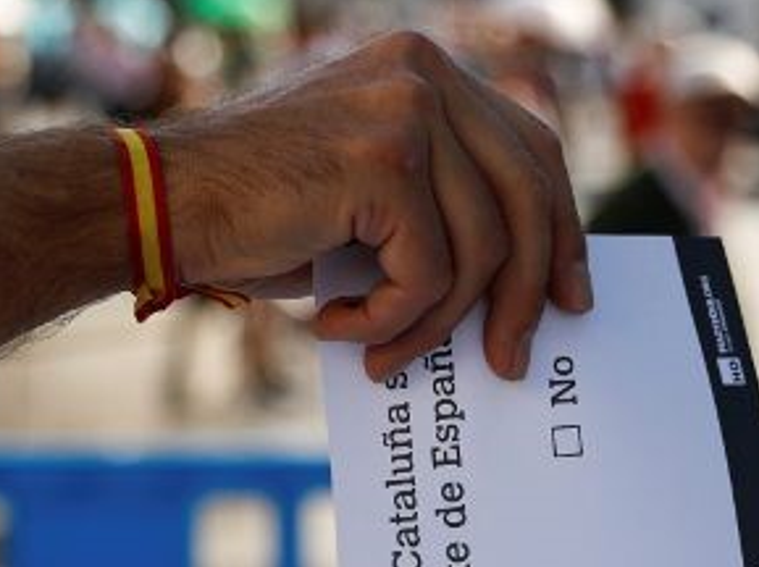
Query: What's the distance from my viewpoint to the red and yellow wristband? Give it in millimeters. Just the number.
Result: 1214
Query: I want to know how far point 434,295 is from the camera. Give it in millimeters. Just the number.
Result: 1183
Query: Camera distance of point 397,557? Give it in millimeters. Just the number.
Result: 1169
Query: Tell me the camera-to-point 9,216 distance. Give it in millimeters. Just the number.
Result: 1211
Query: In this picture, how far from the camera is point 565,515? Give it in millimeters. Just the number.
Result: 1177
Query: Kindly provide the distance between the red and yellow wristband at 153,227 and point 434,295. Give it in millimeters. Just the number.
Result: 97
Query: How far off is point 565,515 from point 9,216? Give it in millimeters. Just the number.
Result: 202
